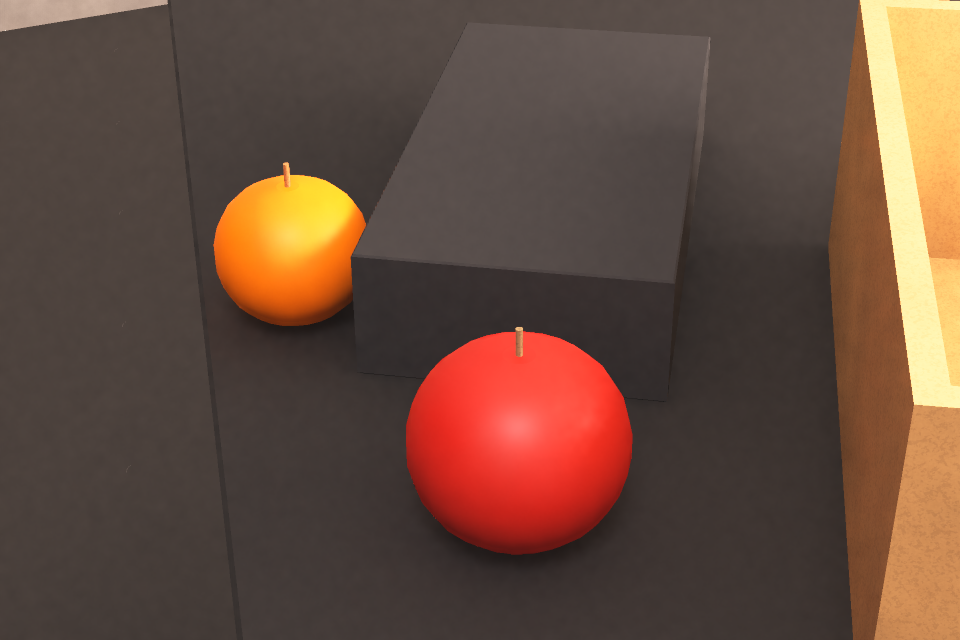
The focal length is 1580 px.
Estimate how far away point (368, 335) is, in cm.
63.0
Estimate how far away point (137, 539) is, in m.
1.812
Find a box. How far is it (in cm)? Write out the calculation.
Position in the image: (540, 203)
Edges: (383, 190), (691, 219)
Size in the image = √((691 − 383)² + (219 − 190)²) = 309 px
Real size ≈ 12.8 cm
Distance from the camera = focal length × real size ÷ size in the image = 1580 × 12.8 ÷ 309 = 65.4 cm
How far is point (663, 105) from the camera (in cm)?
72.6
